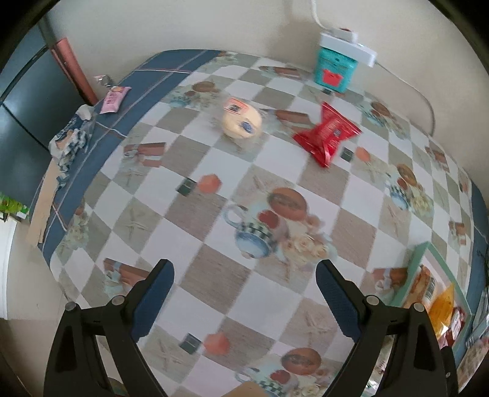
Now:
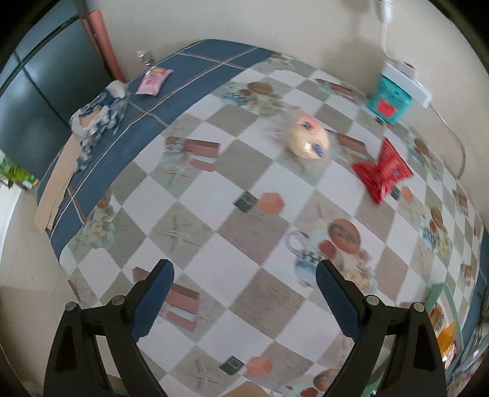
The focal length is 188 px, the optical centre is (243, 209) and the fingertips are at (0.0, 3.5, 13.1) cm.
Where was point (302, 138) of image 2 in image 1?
[231, 120]
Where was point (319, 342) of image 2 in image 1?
[276, 317]
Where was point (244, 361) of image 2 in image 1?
[201, 339]
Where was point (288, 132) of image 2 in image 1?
[219, 118]
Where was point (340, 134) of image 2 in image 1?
[280, 111]
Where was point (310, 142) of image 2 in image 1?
[238, 122]
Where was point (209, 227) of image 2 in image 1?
[158, 214]
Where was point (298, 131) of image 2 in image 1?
[226, 115]
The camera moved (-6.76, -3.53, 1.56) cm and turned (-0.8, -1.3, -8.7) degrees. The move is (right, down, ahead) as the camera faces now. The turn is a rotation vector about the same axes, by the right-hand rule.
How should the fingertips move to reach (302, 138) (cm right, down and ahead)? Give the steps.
In image 1: (231, 120)
Lens distortion: too large to triangulate
Depth by eye ≈ 21.7 cm
Right of the camera ≈ 7.5 cm
Down from the camera ≈ -9.1 cm
Offset = (right, down, depth) − fingertips = (7.5, -9.1, 21.7) − (0.0, 3.5, 13.1) = (7.5, -12.6, 8.6) cm
Would closing now pinch that exact spot? no
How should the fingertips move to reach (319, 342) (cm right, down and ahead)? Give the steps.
In image 1: (276, 317)
Lens distortion: too large to triangulate
Depth by eye ≈ 16.9 cm
Right of the camera ≈ 9.0 cm
Down from the camera ≈ 15.8 cm
Offset = (right, down, depth) − fingertips = (9.0, 15.8, 16.9) − (0.0, 3.5, 13.1) = (9.0, 12.3, 3.8) cm
Would closing now pinch that exact spot? no
